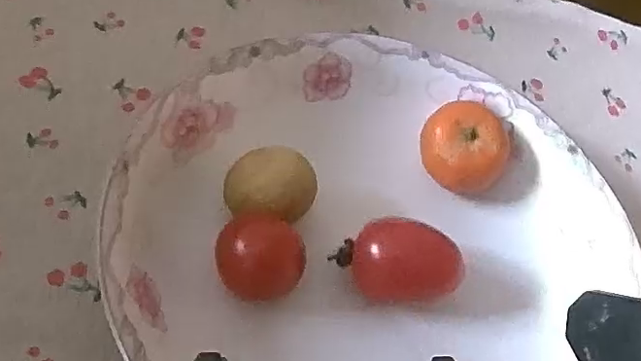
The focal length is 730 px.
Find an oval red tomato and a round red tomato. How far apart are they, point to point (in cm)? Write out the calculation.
Oval red tomato: at (407, 261), depth ≈ 22.8 cm
Round red tomato: at (258, 256), depth ≈ 21.7 cm
Difference across the image ≈ 4.6 cm
Depth difference = 22.8 − 21.7 = 1.1 cm
Straight-line distance = √(difference across the image² + depth difference²) = √(4.6² + 1.1²) = 4.7 cm
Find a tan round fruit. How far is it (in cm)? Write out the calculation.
Position in the image: (271, 183)
Edges: (224, 179), (317, 188)
Size in the image = √((317 − 224)² + (188 − 179)²) = 93 px
True size ≈ 3.1 cm
Distance from the camera = focal length × true size / size in the image = 730 × 3.1 / 93 = 24.3 cm
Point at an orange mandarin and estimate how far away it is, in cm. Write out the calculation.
Position in the image: (465, 147)
Edges: (429, 116), (500, 177)
Size in the image = √((500 − 429)² + (177 − 116)²) = 94 px
True size ≈ 3.4 cm
Distance from the camera = focal length × true size / size in the image = 730 × 3.4 / 94 = 26.4 cm
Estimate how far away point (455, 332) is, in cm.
24.5
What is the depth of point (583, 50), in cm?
35.7
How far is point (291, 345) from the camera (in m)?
0.227
